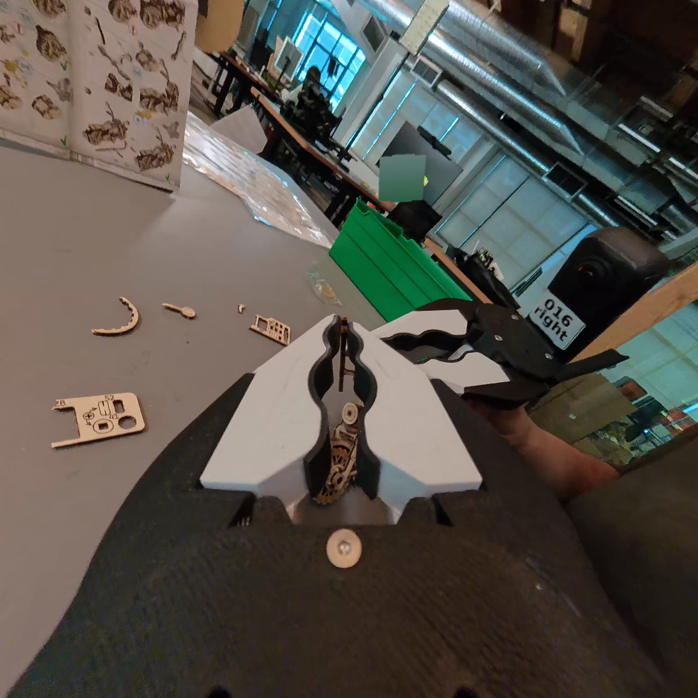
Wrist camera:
Q1. From the camera, how far is the point at column 233, row 48 (mm)?
A1. Roughly 3846 millimeters from the viewpoint.

Q2. From this vantage point, how far off is the point at column 631, row 541 (mm)?
A2. About 189 millimeters.

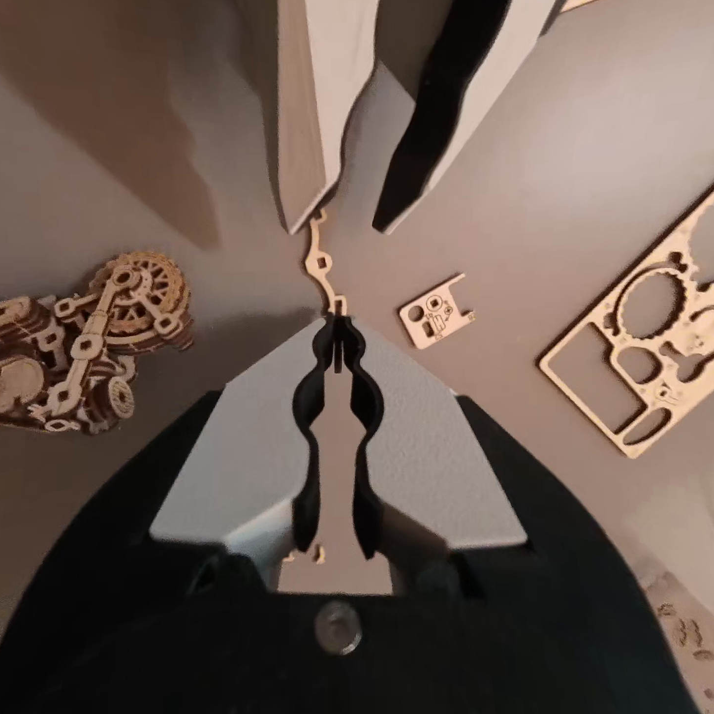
Q3. From the camera, how far is the point at column 486, row 176 (mm)?
A3. Roughly 162 millimeters from the viewpoint.

Q4. From this vantage point, how far off is the point at column 707, row 400 (mm)?
A4. About 224 millimeters.

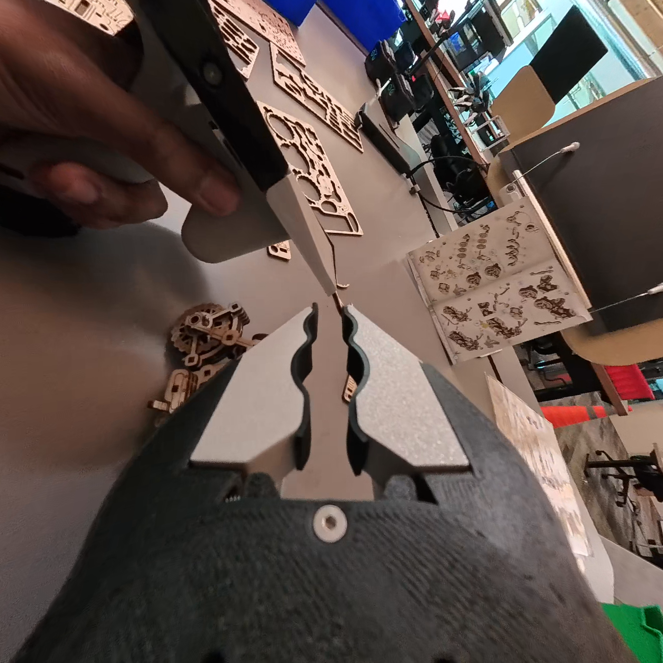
Q5. From the camera, how far is the point at column 495, row 179 (mm)?
A5. Roughly 416 millimeters from the viewpoint.

Q6. From this vantage point, how far off is the point at column 397, row 236 (mm)?
A6. About 428 millimeters.

